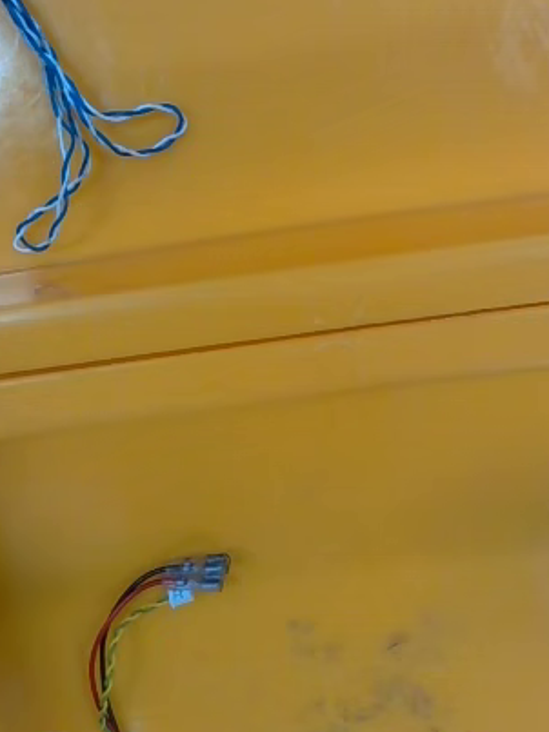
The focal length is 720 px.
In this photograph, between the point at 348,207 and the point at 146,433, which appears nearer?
the point at 348,207

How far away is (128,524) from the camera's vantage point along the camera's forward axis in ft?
0.813

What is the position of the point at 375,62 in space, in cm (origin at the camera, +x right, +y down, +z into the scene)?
(2.9, -8.6, 20.9)

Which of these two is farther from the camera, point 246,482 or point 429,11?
point 246,482

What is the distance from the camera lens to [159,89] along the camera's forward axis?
8.33 inches

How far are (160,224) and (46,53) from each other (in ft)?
0.186

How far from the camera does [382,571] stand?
25.0 centimetres

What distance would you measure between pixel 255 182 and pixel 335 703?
191 mm

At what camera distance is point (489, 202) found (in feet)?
0.712

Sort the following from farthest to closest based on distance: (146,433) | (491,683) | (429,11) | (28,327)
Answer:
(491,683) → (146,433) → (429,11) → (28,327)

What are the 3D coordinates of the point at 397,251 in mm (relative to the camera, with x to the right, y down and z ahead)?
(28, -26, 166)

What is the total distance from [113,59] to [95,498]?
0.457 ft

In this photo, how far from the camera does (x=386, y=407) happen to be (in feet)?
0.772

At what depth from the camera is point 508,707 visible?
26.3 cm

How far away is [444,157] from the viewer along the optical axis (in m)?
0.215

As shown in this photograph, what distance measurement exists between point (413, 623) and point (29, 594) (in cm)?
14.0

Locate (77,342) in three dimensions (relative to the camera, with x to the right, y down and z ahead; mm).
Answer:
(-46, -5, 166)

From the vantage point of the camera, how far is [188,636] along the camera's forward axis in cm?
25.8

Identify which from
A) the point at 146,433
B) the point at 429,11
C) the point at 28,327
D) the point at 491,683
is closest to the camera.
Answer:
the point at 28,327

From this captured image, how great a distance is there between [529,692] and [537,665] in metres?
0.012

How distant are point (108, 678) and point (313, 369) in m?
0.169

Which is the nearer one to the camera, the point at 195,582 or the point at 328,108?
the point at 328,108

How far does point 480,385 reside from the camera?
233mm
